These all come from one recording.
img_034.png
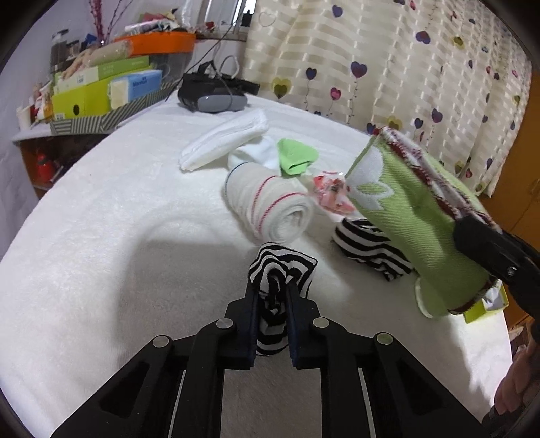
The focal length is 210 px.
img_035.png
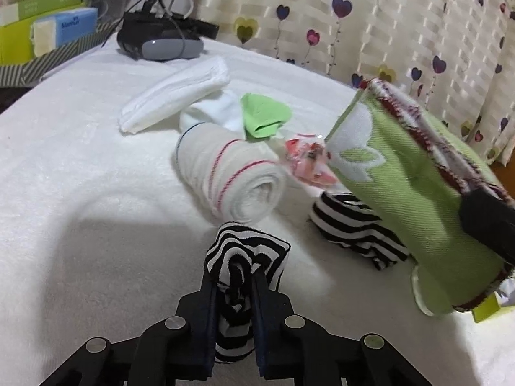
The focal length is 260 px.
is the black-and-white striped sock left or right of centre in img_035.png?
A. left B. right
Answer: B. right
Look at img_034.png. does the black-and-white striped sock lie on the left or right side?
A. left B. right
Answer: B. right
